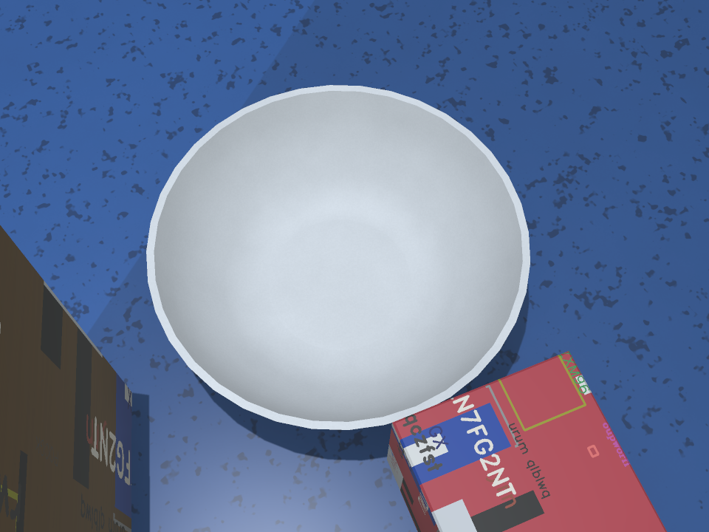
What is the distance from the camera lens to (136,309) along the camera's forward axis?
0.382 m

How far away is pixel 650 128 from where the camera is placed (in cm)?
42.1

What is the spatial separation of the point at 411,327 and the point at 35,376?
170mm

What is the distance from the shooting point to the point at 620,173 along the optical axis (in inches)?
16.17

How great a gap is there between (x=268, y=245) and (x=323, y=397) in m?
0.079

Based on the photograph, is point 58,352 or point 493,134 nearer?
point 58,352

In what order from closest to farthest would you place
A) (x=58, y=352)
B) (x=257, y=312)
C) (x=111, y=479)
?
(x=58, y=352)
(x=111, y=479)
(x=257, y=312)

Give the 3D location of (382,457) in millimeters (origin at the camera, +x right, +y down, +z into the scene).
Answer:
(11, 77, 354)

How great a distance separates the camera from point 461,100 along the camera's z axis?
42.8 centimetres

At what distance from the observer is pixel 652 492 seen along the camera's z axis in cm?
34.9

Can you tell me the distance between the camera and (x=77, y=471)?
27.8 centimetres

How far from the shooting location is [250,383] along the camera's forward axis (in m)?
0.343

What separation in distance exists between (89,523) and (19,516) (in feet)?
0.214

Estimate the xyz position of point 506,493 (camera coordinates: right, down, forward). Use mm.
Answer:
(50, 75, 291)

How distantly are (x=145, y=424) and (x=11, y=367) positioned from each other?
138 mm

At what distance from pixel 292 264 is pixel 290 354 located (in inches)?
1.65

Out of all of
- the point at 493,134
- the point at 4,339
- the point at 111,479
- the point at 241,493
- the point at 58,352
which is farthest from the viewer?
the point at 493,134

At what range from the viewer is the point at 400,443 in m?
0.301

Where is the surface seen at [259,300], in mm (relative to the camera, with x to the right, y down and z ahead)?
(-41, 15, 379)

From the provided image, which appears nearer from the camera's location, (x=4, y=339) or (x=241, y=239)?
(x=4, y=339)

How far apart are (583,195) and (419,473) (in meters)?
0.173

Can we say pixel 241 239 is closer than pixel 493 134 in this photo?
Yes

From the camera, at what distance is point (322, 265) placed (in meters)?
0.386
